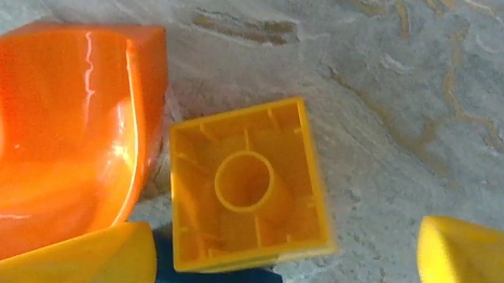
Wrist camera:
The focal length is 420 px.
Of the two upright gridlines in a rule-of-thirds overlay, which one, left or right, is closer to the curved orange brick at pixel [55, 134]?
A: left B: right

A

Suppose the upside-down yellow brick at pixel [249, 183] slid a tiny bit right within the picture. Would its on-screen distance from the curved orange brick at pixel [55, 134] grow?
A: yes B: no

A

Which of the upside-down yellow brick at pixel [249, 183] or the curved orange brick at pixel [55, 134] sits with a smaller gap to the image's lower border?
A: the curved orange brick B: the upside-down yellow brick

B

